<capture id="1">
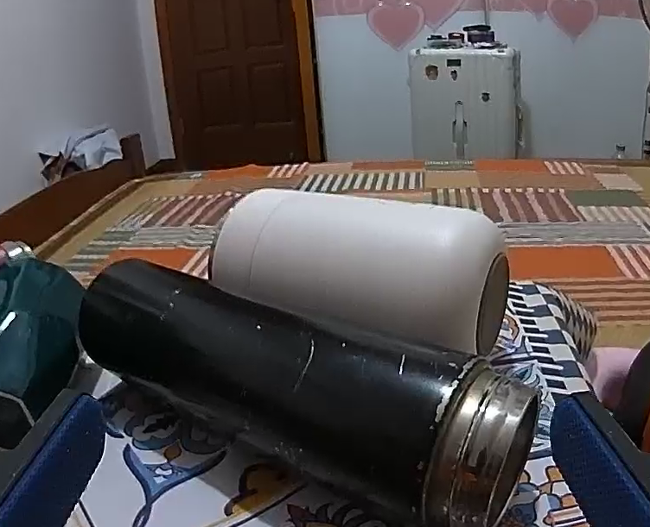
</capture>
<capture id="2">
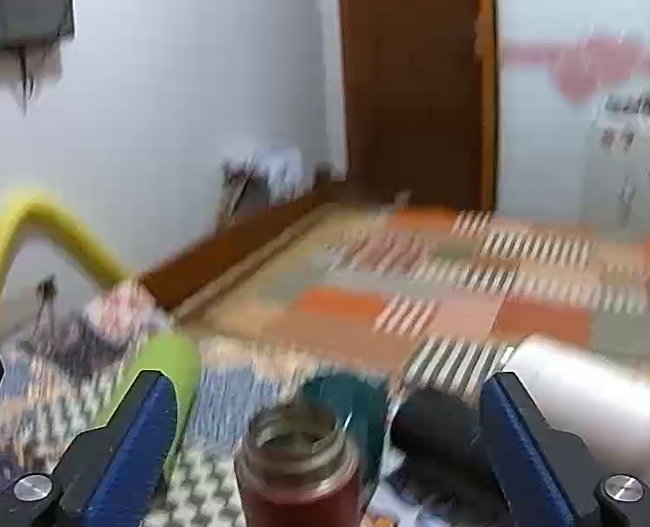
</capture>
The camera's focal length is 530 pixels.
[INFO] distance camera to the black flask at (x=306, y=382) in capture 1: 17.0 centimeters.
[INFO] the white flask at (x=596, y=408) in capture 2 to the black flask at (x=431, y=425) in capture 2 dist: 11.1 centimeters.
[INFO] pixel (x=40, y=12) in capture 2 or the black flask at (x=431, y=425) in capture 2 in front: The black flask at (x=431, y=425) in capture 2.
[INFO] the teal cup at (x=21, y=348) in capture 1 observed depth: 21.3 centimeters.
